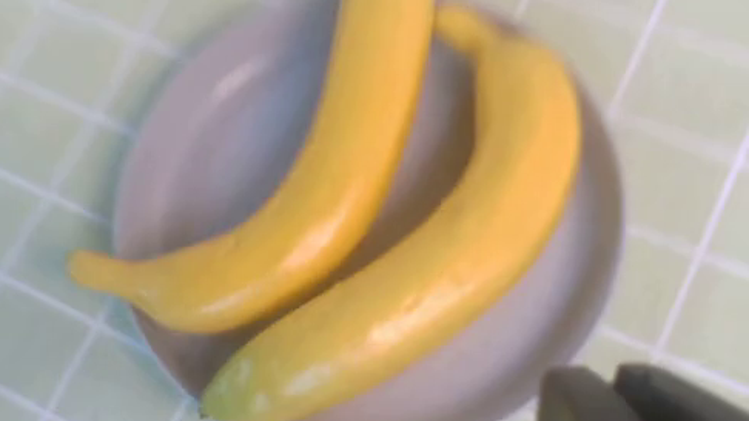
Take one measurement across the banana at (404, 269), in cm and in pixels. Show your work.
Real span: about 15.6 cm
Edges: (317, 411), (542, 46)
Span in the image = sqrt((542 - 317)^2 + (411 - 46)^2) = 429 px
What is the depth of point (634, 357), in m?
0.334
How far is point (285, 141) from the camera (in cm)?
37.6
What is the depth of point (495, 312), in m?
0.344
